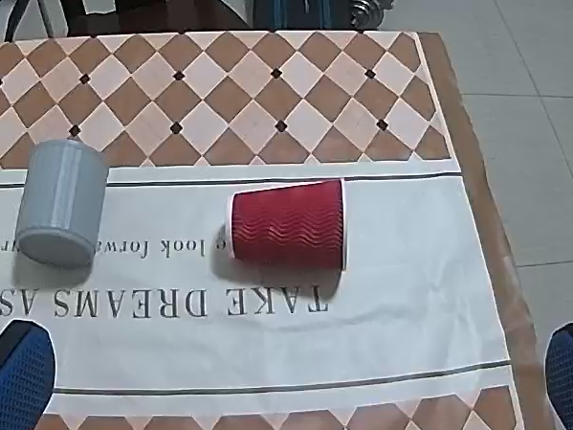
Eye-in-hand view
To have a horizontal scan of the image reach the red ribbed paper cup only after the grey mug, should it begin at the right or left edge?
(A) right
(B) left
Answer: B
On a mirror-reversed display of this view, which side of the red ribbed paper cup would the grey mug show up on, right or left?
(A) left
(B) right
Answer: B
